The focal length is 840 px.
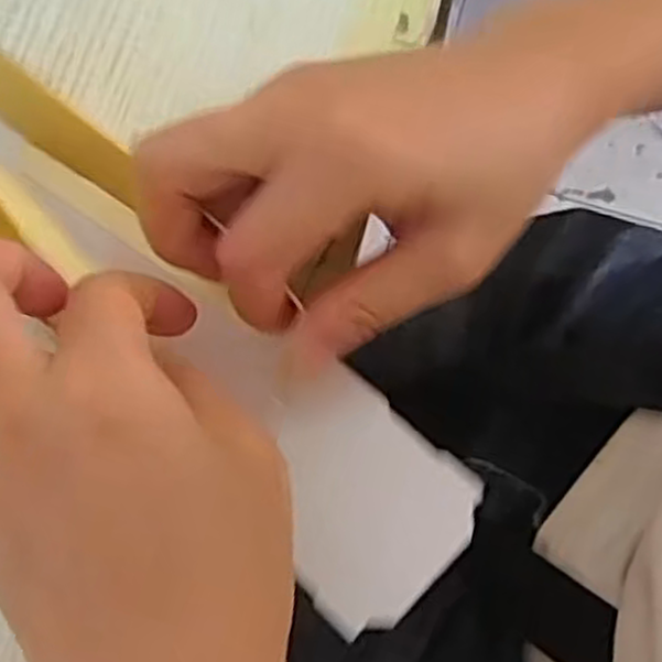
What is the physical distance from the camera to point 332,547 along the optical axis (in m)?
0.232

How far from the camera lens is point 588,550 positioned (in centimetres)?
34.0

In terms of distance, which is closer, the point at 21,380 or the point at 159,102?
the point at 21,380

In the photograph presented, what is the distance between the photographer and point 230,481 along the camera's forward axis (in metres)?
0.177

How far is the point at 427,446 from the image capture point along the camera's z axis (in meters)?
0.238

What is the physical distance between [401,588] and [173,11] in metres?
0.192

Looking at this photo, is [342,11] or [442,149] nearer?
[442,149]

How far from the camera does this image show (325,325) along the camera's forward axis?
0.714 ft

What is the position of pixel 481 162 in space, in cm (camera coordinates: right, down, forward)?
(3.7, -4.1, 21.0)

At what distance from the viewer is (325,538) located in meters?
0.233

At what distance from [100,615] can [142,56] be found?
0.177 meters

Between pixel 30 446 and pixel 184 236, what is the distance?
0.071 metres

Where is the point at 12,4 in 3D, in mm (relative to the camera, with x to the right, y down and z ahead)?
(-105, -107, 266)

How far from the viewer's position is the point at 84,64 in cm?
26.4

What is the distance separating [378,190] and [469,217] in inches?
1.00

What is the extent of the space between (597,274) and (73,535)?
0.329 metres

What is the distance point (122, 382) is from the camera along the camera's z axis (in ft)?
0.563

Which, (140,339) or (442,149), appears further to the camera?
(442,149)

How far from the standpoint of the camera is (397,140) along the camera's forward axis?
0.657ft

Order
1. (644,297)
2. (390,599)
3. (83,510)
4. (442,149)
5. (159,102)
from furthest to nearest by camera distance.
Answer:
1. (644,297)
2. (159,102)
3. (390,599)
4. (442,149)
5. (83,510)

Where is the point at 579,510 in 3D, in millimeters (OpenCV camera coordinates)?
(100, 73, 353)

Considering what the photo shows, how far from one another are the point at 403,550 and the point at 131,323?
0.327ft

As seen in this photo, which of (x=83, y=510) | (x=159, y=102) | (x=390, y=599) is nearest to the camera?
(x=83, y=510)
